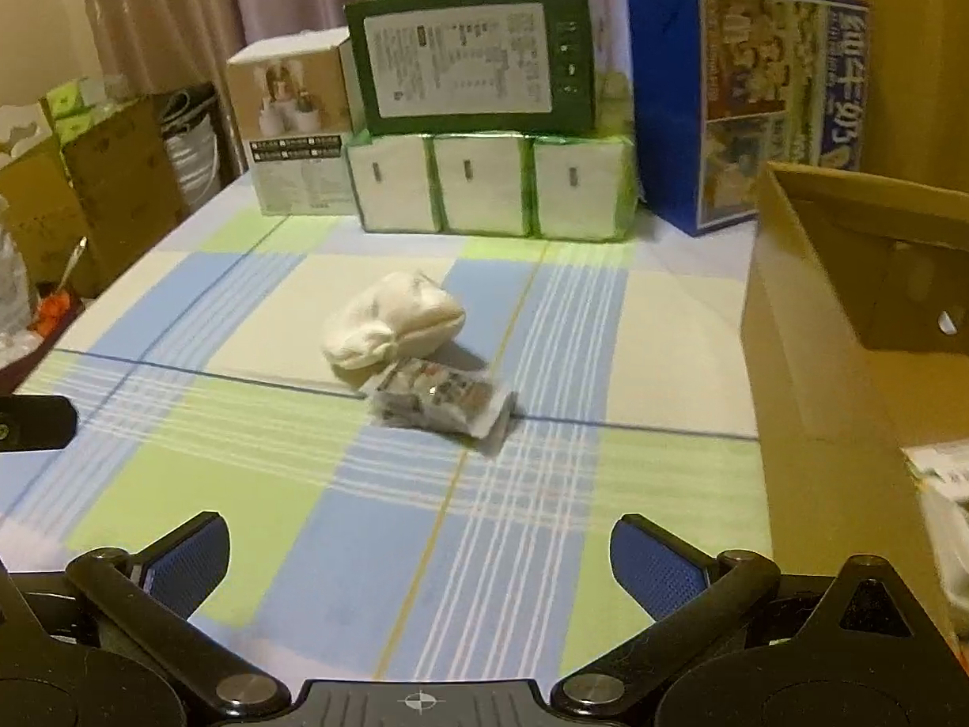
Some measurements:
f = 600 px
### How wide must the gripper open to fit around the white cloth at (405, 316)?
That'd be about 5.0 centimeters.

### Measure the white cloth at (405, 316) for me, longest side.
It's 8.5 centimeters long.

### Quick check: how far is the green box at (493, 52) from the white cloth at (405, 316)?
Just about 23.4 centimeters.

